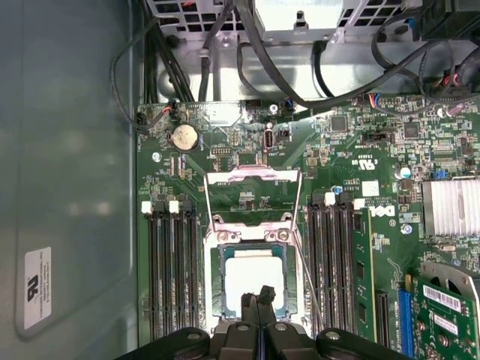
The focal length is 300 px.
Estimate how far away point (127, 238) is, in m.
0.222
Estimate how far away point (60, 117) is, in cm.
14.5
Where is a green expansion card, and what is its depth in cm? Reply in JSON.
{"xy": [450, 301], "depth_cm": 17.8}
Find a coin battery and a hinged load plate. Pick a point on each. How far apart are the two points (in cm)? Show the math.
Coin battery: at (184, 136), depth ≈ 23.5 cm
Hinged load plate: at (251, 175), depth ≈ 23.4 cm
Gap in the image plane ≈ 6.1 cm
Depth gap = 23.5 − 23.4 = 0.1 cm
Total distance = √(gap in the image plane² + depth gap²) = √(6.1² + 0.1²) = 6.1 cm
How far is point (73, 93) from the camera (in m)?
0.158
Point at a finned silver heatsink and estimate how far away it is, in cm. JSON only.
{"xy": [450, 206], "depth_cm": 22.7}
